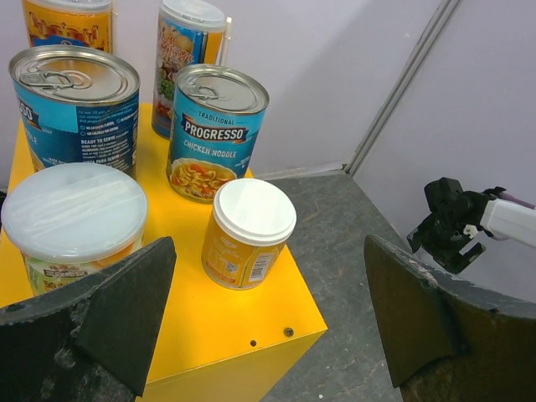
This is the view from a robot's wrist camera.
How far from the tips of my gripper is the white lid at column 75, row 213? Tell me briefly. 0.12 m.
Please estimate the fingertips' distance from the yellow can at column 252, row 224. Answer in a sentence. It's 0.09 m.
